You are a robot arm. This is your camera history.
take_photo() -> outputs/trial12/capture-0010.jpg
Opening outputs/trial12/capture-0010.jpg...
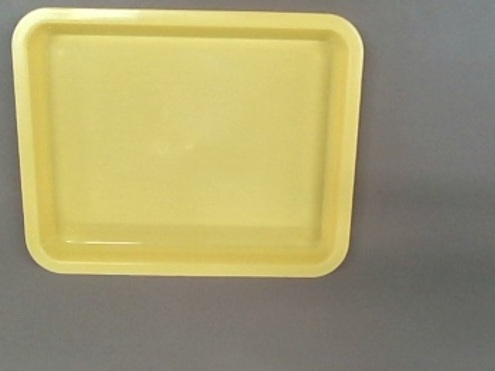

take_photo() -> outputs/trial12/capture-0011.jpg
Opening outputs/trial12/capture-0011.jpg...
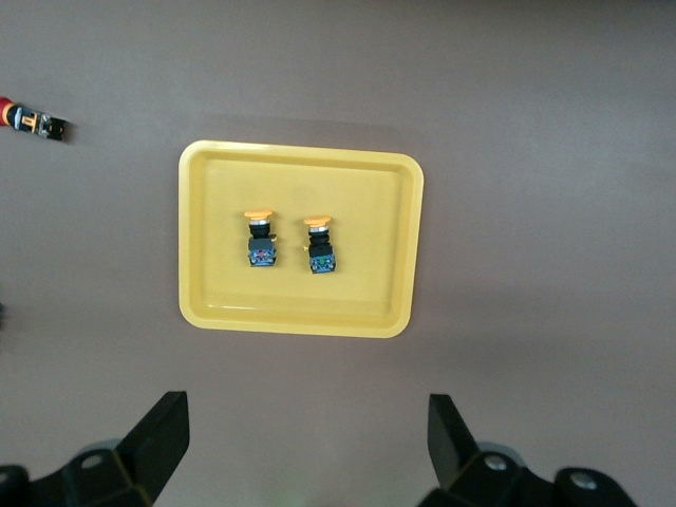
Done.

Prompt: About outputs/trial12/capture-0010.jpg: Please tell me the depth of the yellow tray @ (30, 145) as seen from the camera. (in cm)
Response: Somewhere near 53.6 cm.

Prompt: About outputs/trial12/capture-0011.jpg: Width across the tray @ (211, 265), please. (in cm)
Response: Approximately 33.4 cm.

